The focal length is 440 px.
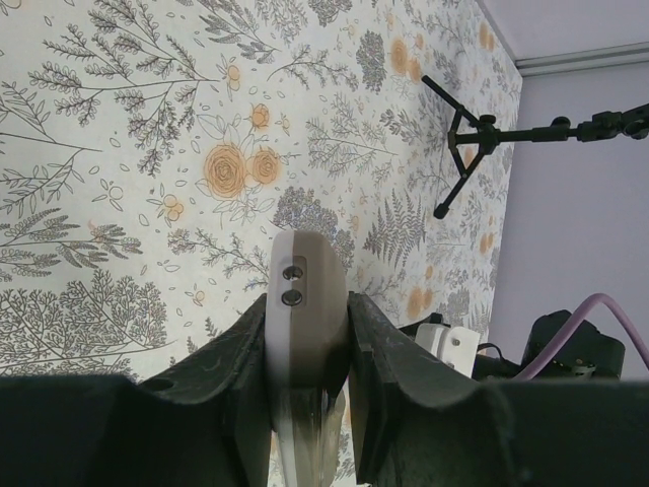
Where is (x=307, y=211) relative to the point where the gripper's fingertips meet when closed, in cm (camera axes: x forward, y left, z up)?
(25.2, 1.3, 4.9)

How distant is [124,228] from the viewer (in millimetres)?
265

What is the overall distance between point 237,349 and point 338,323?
1.16 inches

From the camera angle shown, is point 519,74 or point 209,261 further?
point 519,74

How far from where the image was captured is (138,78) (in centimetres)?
26.3

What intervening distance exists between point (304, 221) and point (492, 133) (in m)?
0.32

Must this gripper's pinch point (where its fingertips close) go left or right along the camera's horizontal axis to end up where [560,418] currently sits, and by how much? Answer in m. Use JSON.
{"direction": "right", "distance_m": 0.020}

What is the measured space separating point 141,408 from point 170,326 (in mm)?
276

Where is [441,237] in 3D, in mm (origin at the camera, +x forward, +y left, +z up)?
(652, -175, 8)

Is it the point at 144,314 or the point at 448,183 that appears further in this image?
the point at 448,183

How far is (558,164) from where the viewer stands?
87.1cm

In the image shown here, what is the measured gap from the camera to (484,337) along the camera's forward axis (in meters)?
0.87

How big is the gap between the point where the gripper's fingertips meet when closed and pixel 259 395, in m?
0.06

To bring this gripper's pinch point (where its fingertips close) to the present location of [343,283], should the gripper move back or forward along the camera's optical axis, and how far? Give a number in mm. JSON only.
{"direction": "back", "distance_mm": 25}

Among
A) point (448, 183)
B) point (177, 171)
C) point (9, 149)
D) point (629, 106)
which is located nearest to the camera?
point (9, 149)

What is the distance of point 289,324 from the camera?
0.351 feet

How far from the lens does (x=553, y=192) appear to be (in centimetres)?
87.3

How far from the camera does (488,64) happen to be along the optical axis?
0.74 metres

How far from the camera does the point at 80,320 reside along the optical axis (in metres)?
0.25

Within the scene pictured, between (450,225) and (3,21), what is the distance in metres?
0.58

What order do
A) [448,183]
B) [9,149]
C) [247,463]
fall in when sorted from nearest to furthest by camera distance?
1. [247,463]
2. [9,149]
3. [448,183]

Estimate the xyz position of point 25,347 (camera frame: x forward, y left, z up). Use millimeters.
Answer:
(229, 159, -55)

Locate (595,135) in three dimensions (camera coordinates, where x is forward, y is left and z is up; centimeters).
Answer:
(50.4, -31.6, 12.6)

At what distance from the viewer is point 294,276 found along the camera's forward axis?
11.4 cm

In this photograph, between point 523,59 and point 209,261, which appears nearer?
point 209,261

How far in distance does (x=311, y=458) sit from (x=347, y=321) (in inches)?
1.47

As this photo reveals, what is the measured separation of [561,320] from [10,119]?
405mm
